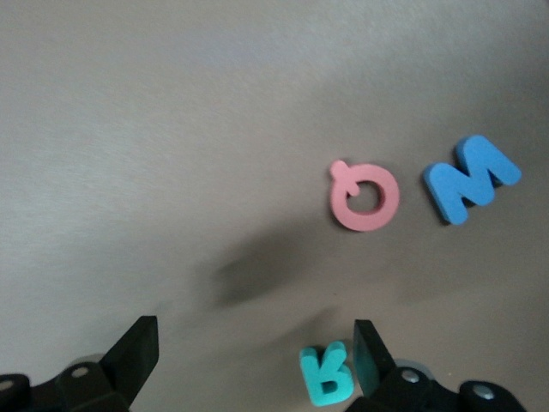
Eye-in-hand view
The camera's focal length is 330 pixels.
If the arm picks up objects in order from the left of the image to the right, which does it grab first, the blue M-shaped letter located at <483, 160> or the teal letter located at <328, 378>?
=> The teal letter.
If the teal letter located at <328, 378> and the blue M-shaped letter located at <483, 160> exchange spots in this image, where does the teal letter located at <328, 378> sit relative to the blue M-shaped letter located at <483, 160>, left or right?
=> Right.
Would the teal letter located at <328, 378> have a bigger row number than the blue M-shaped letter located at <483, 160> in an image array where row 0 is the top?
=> Yes.
